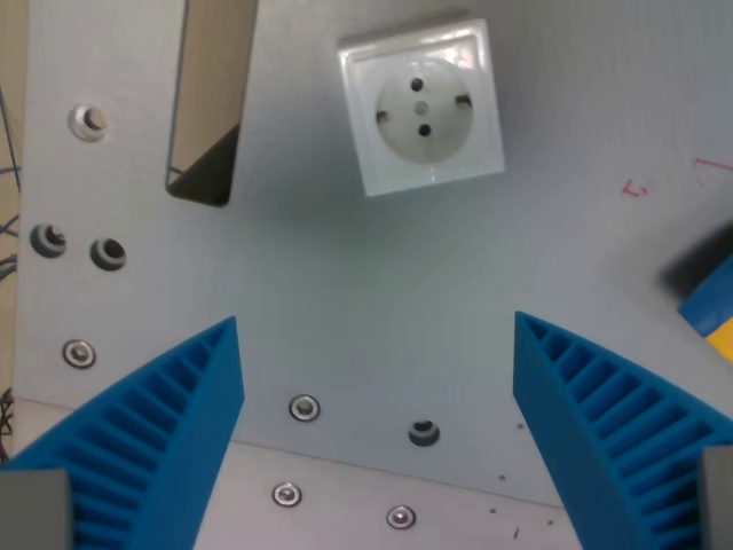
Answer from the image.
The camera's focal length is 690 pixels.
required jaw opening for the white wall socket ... 60 millimetres
